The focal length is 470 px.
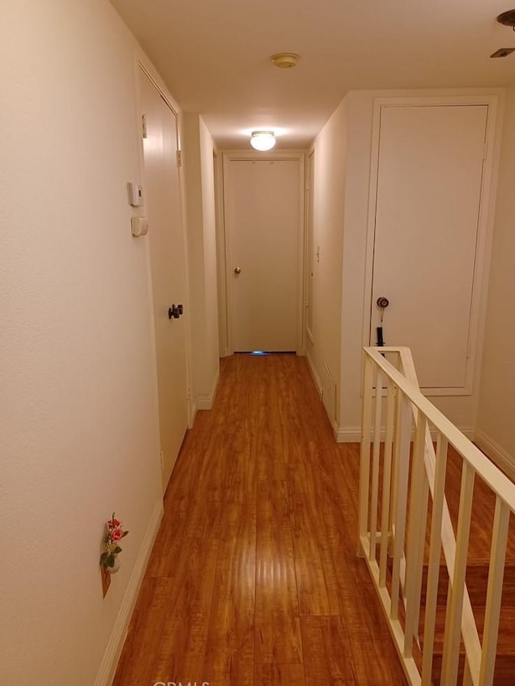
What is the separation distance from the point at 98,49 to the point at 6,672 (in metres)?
1.70

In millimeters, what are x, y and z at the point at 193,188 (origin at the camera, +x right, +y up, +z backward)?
(-477, 1151, -3496)

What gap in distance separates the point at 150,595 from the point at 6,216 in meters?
1.62

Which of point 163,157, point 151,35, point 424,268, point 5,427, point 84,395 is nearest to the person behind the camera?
point 5,427

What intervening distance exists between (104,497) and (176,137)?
2354 millimetres

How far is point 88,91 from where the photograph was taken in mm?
1418

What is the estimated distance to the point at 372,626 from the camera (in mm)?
1771

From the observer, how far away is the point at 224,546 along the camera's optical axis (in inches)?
87.7

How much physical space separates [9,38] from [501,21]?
1.84 meters

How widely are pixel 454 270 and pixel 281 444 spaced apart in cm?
163

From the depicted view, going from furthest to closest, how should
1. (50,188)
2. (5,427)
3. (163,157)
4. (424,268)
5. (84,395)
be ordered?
(424,268)
(163,157)
(84,395)
(50,188)
(5,427)

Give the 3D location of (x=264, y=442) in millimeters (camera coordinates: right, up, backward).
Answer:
(50, -696, -3306)

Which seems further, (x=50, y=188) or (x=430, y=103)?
(x=430, y=103)

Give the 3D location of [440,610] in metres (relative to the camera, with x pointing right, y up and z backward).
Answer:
(0.77, -1.12, -1.98)

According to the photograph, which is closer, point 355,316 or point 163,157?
point 163,157

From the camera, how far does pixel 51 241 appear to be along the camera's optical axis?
1148 mm

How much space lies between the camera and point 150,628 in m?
1.76

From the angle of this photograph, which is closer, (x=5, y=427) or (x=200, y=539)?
(x=5, y=427)

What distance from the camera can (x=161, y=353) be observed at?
8.12ft

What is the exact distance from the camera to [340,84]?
2.64m

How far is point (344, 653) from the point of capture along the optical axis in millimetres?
1660

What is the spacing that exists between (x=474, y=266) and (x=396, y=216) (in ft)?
1.98

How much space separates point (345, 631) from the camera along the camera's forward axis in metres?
1.75
